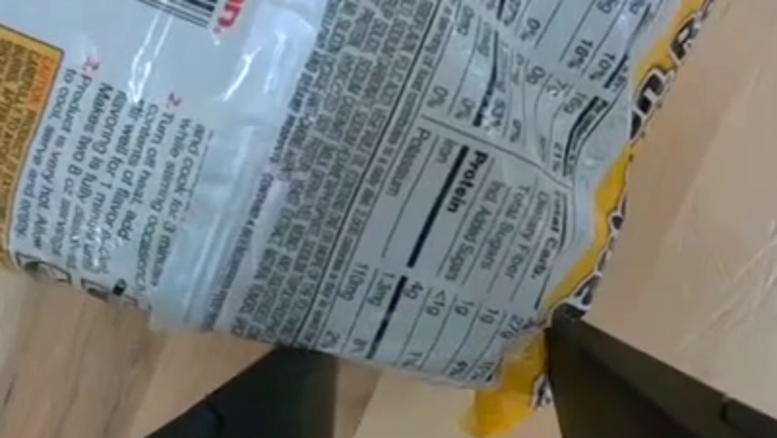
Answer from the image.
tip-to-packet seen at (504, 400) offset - right: 0.9cm, down: 0.8cm, back: 0.5cm
